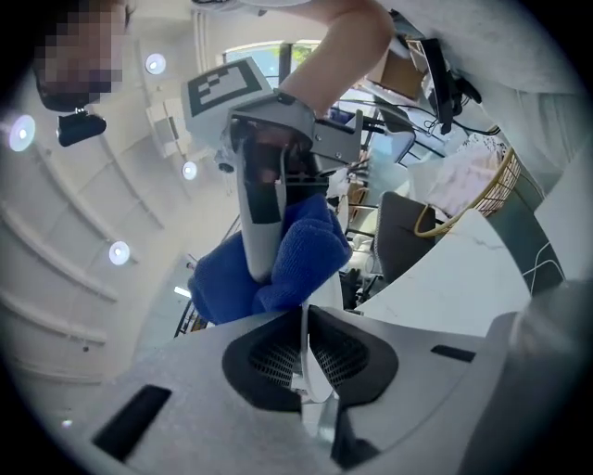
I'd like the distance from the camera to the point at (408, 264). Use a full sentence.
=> From the viewpoint of this photo, the point at (408, 264) is 0.51 m away.
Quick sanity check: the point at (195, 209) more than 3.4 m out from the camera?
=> yes
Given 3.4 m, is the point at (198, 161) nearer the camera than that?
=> no
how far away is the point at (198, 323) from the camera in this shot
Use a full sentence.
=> The distance from the camera to the point at (198, 323) is 2.75 m.
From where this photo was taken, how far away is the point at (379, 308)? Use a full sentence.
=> The scene depth at the point at (379, 308) is 0.48 m.
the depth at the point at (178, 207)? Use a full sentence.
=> Looking through the camera, the point at (178, 207) is about 4.10 m away.
